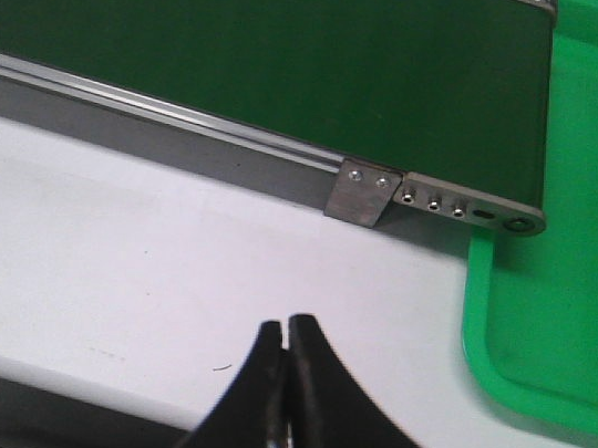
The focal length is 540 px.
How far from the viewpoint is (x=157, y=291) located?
0.32 meters

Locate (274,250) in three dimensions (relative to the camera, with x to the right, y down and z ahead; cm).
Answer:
(-1.6, 1.7, 34.2)

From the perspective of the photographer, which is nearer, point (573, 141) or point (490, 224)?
point (490, 224)

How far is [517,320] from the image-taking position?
1.125 feet

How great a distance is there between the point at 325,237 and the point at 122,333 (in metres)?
0.14

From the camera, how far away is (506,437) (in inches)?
12.42

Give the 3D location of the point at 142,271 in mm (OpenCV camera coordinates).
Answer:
(-93, 28, 323)

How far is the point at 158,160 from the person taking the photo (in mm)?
355

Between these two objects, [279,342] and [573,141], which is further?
[573,141]

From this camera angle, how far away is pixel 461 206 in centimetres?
30.1

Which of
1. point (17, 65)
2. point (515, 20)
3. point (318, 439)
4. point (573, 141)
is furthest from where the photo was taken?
point (573, 141)

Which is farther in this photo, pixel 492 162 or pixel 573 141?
pixel 573 141

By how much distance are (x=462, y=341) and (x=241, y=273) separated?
0.434ft

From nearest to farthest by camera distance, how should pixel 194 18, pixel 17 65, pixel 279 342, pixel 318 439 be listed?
pixel 318 439 < pixel 279 342 < pixel 17 65 < pixel 194 18

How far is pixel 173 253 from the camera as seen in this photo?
13.01 inches

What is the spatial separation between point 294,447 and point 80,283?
0.837ft

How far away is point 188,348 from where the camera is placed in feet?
1.01

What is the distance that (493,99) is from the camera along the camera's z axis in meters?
0.32

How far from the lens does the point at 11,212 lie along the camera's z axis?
1.068ft

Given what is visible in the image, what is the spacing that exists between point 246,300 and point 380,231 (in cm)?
9.9

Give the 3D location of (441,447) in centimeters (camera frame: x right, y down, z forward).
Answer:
(7.8, 12.3, 30.8)

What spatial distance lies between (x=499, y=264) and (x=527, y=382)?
0.237ft

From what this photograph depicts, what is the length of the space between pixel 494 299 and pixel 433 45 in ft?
0.53
